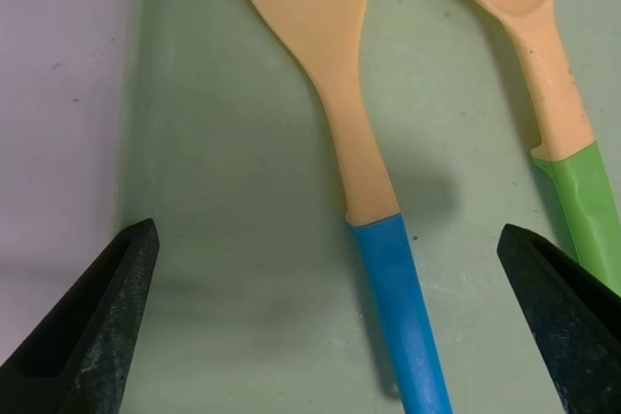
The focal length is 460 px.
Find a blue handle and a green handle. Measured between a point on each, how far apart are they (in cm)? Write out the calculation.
Blue handle: pixel (399, 325), depth ≈ 13.3 cm
Green handle: pixel (592, 212), depth ≈ 13.7 cm
Offset in the image plane ≈ 6.8 cm
Depth offset = 13.7 - 13.3 = 0.4 cm
Total distance = √(offset in the image plane² + depth offset²) = √(6.8² + 0.4²) = 6.8 cm
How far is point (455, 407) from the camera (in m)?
0.162
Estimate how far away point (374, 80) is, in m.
0.131
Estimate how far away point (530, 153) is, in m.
0.141
